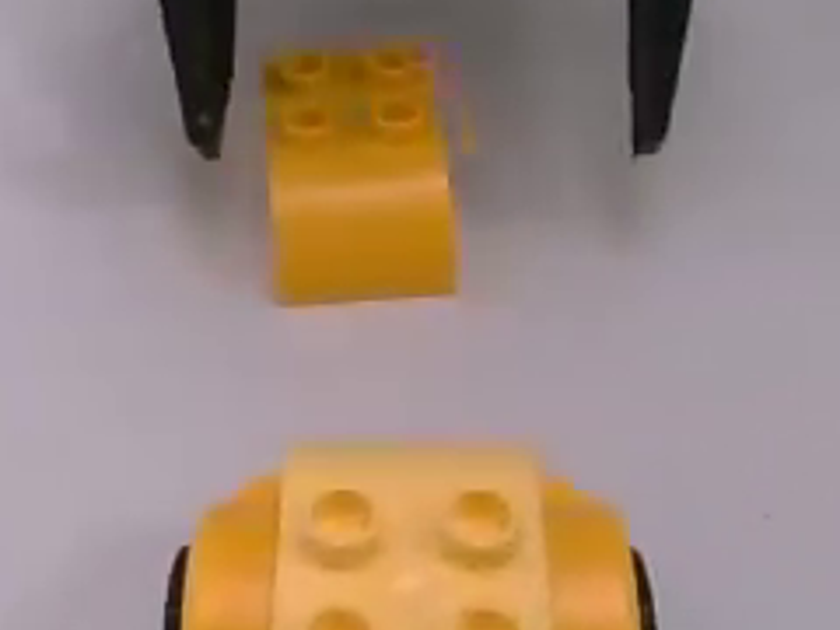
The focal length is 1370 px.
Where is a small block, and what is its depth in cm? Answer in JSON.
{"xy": [362, 232], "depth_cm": 23.9}
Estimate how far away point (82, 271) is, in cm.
25.2
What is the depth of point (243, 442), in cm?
22.4
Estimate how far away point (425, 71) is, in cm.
25.5
